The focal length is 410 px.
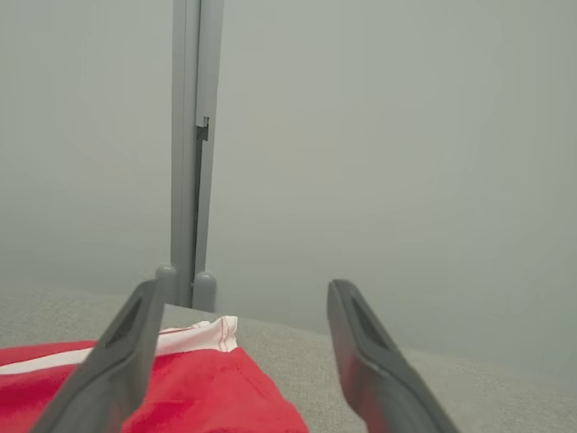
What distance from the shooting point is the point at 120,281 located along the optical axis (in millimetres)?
715

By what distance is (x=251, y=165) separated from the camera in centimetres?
62.8

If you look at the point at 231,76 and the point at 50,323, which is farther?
the point at 231,76

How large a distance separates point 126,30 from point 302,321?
1.747 feet

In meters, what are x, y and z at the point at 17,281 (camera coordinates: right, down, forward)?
(-0.275, 0.065, 0.377)

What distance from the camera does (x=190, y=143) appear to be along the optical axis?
0.626 metres

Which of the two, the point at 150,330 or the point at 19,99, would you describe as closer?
the point at 150,330

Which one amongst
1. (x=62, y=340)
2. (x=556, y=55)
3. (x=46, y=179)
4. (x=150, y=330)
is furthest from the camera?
(x=46, y=179)

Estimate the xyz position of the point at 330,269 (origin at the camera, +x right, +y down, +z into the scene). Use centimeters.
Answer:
(6.8, 8.8, 67.3)

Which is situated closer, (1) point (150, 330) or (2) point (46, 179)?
(1) point (150, 330)

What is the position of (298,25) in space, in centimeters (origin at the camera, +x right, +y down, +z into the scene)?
(1.1, -24.9, 56.1)

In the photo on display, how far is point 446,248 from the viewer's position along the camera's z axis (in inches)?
25.45

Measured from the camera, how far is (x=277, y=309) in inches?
27.96

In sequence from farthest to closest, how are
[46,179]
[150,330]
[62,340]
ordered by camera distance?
[46,179] → [62,340] → [150,330]

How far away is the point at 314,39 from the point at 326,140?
0.132 metres

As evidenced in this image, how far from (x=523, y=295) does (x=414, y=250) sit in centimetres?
18.4

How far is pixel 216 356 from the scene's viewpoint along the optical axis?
29.8 centimetres

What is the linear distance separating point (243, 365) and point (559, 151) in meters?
0.525

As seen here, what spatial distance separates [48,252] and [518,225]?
2.556 ft

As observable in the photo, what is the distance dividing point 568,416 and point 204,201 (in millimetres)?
517

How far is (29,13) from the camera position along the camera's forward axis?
56.8 cm

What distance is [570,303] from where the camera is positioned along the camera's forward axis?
2.163ft

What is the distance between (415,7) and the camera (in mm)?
546
